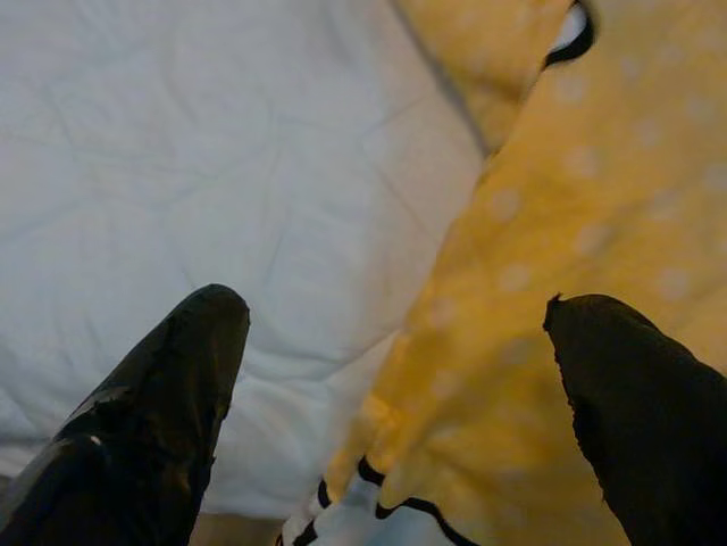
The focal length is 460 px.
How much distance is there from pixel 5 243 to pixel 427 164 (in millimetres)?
213

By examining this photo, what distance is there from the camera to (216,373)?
8.3 centimetres

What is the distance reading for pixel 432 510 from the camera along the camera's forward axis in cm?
19.4

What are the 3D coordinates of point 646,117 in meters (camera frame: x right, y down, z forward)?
(0.101, -0.054, 0.161)

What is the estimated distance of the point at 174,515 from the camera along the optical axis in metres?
0.063

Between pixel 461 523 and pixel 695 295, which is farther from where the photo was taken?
pixel 461 523

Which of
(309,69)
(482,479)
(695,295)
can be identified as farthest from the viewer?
(309,69)

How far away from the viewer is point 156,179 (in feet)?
0.775

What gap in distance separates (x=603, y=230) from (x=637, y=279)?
20 mm

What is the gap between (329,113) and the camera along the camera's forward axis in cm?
24.7

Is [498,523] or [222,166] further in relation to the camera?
[222,166]

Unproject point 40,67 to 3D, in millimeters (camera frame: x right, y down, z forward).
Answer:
(-193, -121, 274)

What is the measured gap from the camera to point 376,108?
9.68 inches

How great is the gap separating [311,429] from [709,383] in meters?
0.173

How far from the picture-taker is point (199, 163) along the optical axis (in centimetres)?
23.9

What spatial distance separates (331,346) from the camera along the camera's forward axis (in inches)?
8.26

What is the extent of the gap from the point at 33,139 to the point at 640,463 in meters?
0.303

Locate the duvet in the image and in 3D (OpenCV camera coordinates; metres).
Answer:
(398, 374), at (0.015, 0.042, 0.184)
